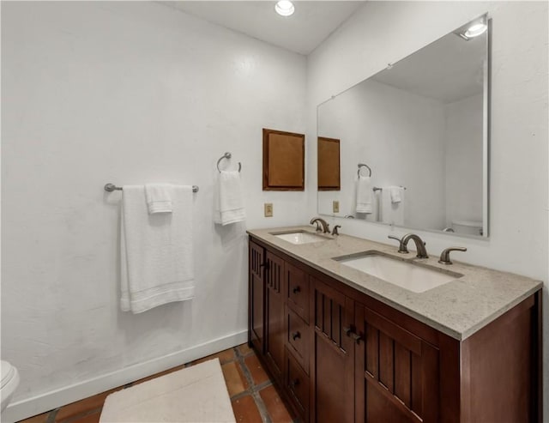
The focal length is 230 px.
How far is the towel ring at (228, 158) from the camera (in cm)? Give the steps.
Opposite edges: (216, 163), (241, 163)
Physical size ≈ 19.1 cm
Size in the image = 241 - 216 = 25 px
Depth = focal length · physical size / size in the image = 230 · 19.1 / 25 = 175.7 cm
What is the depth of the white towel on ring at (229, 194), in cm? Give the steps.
Opposite edges: (229, 170), (228, 224)
Physical size ≈ 39.0 cm
Size in the image = √((229 - 228)² + (224 - 170)²) = 54 px
Depth = focal length · physical size / size in the image = 230 · 39.0 / 54 = 166.1 cm
